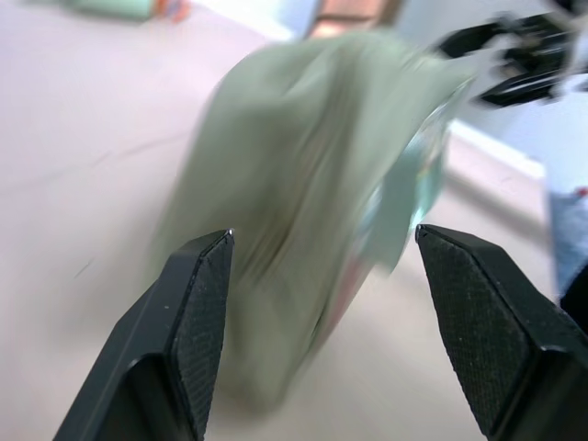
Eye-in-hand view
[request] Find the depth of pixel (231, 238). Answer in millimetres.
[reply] 98
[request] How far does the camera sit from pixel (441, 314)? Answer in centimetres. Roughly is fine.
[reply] 9
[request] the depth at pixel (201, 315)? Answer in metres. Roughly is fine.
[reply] 0.07
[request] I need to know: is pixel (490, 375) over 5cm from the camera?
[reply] yes
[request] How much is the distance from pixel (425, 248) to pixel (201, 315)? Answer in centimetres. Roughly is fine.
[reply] 6
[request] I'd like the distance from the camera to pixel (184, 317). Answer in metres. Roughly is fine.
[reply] 0.06
